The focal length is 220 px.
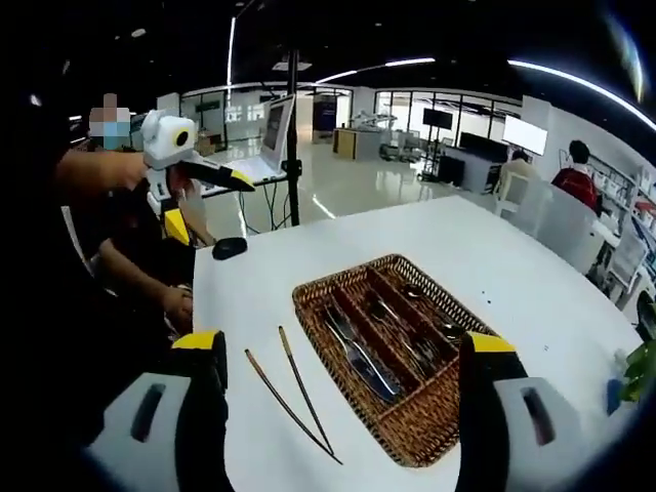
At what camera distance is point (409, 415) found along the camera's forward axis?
0.22m

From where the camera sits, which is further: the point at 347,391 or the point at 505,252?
the point at 505,252

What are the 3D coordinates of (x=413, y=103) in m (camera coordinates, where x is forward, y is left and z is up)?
(5.044, -2.100, 3.898)

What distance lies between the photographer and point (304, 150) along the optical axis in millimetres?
5742

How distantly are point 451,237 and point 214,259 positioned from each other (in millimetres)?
712

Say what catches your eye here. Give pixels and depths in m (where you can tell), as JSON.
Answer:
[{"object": "black mouse", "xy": [228, 247], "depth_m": 0.507}, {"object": "stand", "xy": [294, 193], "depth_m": 0.831}, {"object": "brown wicker tray", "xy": [415, 441]}]

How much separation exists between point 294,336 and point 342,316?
9.5 centimetres

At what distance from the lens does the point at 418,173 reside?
4.48m

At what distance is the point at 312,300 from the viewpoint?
40.4 cm

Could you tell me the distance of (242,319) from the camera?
1.164 feet

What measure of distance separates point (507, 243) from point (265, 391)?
85.3 cm

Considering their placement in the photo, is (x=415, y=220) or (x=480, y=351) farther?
(x=415, y=220)

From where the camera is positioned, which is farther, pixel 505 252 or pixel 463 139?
pixel 463 139

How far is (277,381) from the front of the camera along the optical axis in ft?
0.86

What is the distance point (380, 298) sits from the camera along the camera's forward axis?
41.2cm

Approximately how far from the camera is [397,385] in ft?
0.84

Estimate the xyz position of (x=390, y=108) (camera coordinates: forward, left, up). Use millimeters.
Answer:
(5614, -1521, 4004)

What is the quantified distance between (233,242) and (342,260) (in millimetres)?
295
